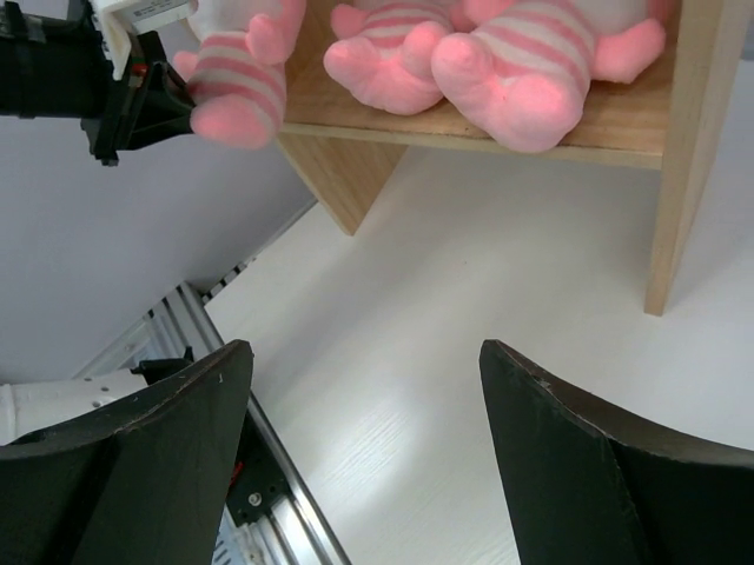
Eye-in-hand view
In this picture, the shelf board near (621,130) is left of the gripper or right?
right
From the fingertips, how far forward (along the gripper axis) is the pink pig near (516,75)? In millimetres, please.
194 millimetres
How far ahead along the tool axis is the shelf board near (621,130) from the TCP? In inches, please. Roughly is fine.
7 inches
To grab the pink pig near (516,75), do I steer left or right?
right
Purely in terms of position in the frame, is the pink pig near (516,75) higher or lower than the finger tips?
higher
